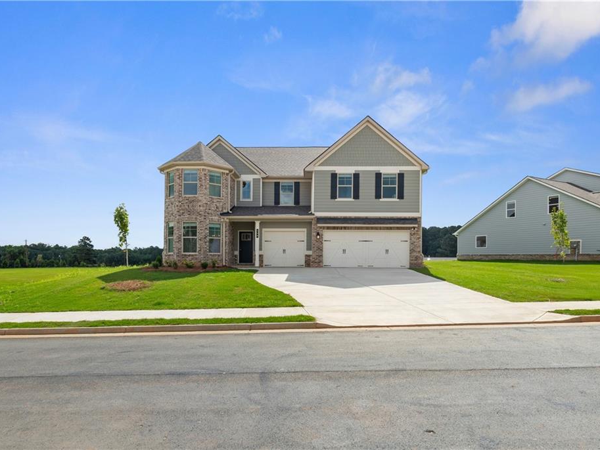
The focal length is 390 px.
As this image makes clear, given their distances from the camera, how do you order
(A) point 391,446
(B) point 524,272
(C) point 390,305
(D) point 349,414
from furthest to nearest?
(B) point 524,272 → (C) point 390,305 → (D) point 349,414 → (A) point 391,446

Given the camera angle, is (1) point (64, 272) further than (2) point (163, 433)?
Yes

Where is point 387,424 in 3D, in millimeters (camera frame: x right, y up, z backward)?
(1032, -2359, -4637)

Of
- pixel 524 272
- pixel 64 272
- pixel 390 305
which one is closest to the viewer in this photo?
pixel 390 305

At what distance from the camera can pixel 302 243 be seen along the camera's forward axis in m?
26.1

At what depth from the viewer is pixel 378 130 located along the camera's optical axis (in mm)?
25072

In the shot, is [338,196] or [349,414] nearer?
[349,414]

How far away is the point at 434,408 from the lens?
508 centimetres

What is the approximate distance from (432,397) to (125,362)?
5.50 m

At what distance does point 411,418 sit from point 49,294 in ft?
50.3

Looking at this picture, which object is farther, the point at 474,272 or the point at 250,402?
the point at 474,272

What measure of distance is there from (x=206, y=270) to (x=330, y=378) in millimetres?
16656

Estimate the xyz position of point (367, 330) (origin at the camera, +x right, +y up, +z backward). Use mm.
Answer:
(1704, -2645, -9884)

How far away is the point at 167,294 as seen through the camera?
14.9 meters

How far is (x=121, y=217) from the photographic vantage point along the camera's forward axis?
98.5 feet

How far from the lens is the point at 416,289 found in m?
16.5

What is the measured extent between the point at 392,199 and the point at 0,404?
22.4 m

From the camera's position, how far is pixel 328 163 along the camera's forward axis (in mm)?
25367

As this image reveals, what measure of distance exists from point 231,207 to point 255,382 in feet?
70.1

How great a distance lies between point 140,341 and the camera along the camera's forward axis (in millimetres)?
9188

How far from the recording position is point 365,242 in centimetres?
2520

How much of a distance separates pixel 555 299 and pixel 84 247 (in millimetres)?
65969

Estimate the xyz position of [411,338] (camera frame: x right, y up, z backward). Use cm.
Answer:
(252, -258, -890)
